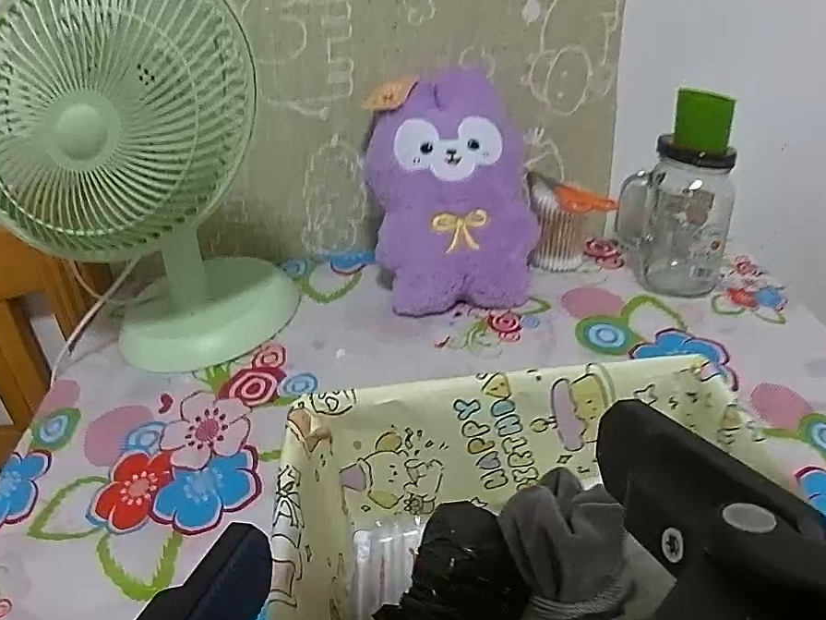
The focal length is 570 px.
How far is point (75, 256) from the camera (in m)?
0.313
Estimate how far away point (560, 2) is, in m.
0.456
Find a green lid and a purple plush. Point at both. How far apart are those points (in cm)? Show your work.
Green lid: at (701, 116), depth ≈ 41.5 cm
Purple plush: at (445, 158), depth ≈ 44.0 cm
Difference in the image plane ≈ 21.6 cm
Depth difference = 44.0 − 41.5 = 2.5 cm
Total distance = √(difference in the image plane² + depth difference²) = √(21.6² + 2.5²) = 21.7 cm
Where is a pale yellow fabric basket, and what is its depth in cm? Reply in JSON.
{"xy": [364, 454], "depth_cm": 25.0}
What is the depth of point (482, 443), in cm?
25.7
